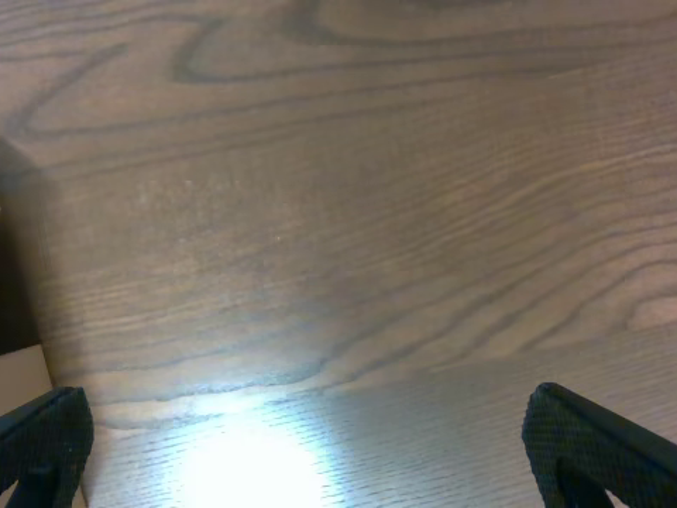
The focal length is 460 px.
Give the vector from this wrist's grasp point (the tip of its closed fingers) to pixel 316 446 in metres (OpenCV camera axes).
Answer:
(-0.009, 0.109, 0.245)

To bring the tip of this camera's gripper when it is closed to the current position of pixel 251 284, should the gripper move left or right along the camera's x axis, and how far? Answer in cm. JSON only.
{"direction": "left", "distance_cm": 5.7}

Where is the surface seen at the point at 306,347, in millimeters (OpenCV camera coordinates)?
(-24, 69, 338)

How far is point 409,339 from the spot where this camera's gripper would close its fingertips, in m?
0.254

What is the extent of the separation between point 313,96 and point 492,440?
0.284 m

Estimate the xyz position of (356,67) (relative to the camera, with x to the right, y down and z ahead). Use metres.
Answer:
(0.012, -0.136, 0.334)

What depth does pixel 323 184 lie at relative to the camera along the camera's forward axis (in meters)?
0.335

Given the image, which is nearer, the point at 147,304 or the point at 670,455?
the point at 670,455

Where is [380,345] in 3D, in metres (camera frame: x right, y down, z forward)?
(0.030, 0.067, 0.339)

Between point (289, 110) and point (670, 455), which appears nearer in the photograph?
point (670, 455)

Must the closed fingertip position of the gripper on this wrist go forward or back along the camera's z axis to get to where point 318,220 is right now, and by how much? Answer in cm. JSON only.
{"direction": "forward", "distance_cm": 24.1}

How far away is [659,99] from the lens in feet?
1.116

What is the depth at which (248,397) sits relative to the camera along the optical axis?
33.8cm

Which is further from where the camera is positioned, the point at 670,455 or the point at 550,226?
the point at 550,226

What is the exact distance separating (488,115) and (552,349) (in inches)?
6.91

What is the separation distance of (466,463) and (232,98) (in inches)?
12.58

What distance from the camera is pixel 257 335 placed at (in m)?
0.337

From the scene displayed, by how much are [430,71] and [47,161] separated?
11.56 inches

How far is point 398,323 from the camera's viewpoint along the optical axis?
33.9cm

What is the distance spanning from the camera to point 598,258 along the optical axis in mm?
342

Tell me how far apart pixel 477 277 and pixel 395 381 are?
9.7 centimetres

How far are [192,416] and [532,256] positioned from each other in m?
0.277

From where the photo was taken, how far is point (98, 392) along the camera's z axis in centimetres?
33.5

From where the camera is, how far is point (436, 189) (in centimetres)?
33.8

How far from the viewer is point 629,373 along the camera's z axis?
34.4cm
